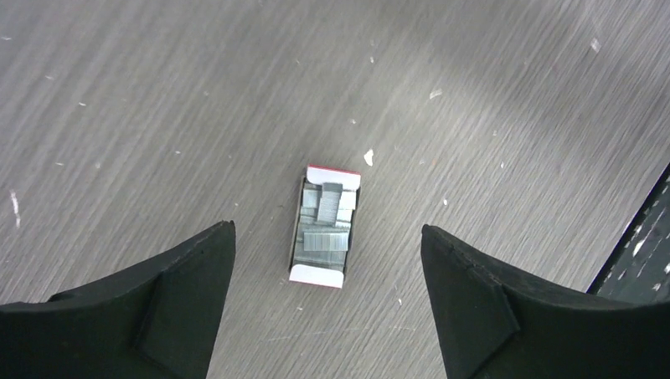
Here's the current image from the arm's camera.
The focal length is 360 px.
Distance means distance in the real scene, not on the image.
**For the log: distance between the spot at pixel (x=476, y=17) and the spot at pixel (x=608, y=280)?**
roughly 21.7 cm

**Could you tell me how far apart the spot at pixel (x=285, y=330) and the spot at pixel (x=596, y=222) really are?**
roughly 24.1 cm

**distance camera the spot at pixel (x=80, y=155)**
roughly 24.0 cm

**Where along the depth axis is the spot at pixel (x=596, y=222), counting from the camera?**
roughly 26.7 cm

